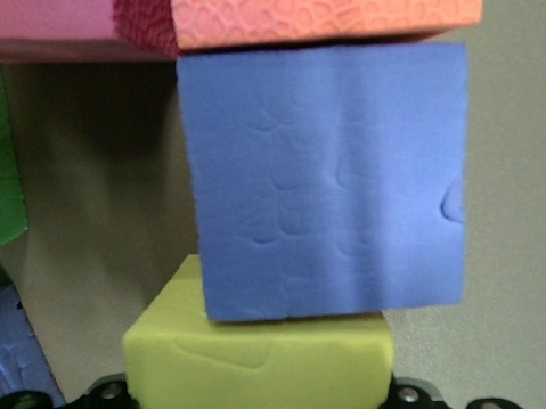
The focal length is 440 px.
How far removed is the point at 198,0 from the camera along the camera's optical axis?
0.272ft

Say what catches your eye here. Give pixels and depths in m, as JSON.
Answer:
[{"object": "yellow block", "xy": [260, 387], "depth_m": 0.104}]

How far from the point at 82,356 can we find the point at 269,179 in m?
0.122

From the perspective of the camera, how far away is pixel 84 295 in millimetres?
165

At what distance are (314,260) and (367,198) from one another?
1.8cm

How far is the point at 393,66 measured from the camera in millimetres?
86

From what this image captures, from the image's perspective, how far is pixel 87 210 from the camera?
15.7 cm

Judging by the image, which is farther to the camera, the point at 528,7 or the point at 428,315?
the point at 428,315

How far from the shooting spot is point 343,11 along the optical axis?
0.082 meters

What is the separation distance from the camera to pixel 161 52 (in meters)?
0.121

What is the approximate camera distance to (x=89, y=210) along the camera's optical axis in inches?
6.19

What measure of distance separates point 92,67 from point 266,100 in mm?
84

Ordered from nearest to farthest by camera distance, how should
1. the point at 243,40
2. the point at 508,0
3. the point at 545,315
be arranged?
the point at 243,40 → the point at 508,0 → the point at 545,315

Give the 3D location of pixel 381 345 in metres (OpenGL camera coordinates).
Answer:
(0.025, -0.032, -0.100)

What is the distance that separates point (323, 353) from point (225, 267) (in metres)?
0.030

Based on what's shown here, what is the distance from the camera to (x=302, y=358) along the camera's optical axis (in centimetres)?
10.2

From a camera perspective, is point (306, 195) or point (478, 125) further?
point (478, 125)

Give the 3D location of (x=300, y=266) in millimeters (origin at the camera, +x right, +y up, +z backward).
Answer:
(6, -14, -98)
